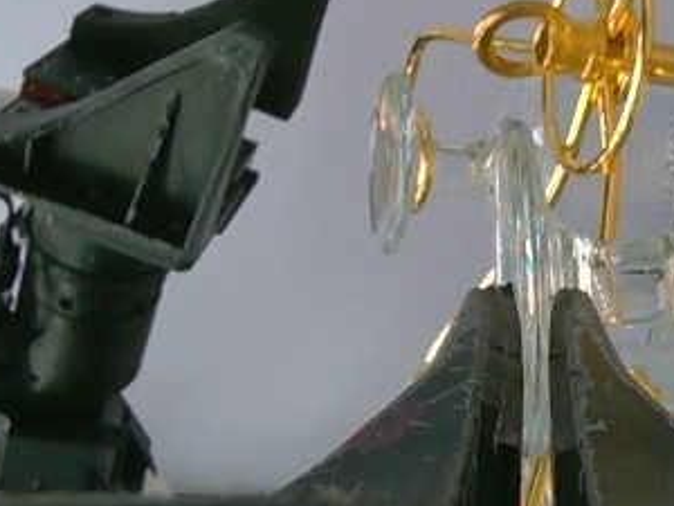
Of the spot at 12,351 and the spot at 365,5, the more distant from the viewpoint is the spot at 365,5.
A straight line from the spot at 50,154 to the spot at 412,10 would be 42.9 cm long.
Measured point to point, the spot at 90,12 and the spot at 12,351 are 14.8 cm apart.
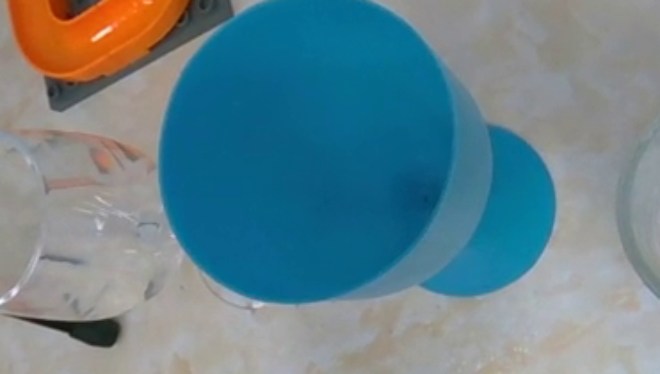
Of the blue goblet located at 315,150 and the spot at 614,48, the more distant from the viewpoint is the spot at 614,48.
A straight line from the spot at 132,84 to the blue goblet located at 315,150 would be 23.0 cm long.
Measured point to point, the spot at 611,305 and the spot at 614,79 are 8.9 cm apart.
